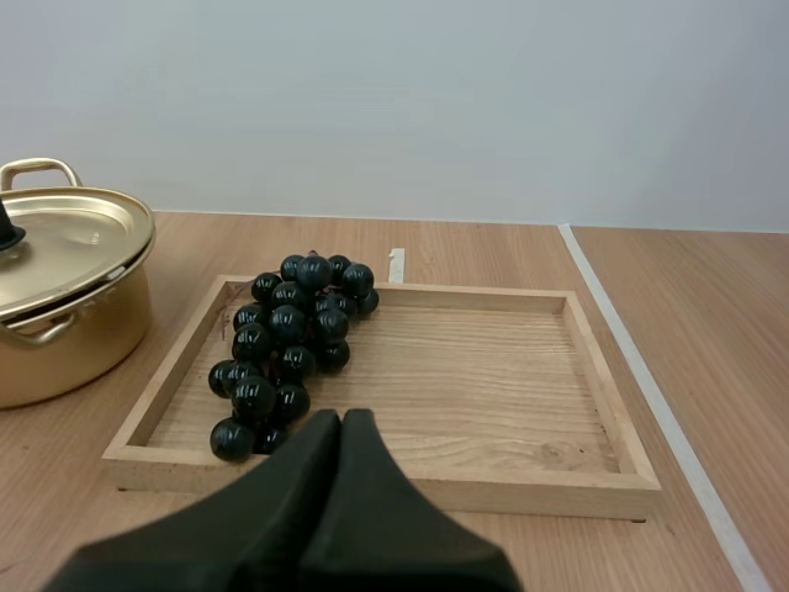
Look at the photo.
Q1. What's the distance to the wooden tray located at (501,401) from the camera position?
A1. 11.0 inches.

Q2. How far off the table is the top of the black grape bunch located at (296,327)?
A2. 2.6 inches.

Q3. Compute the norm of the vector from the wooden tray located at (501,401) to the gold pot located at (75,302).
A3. 9.4 inches.

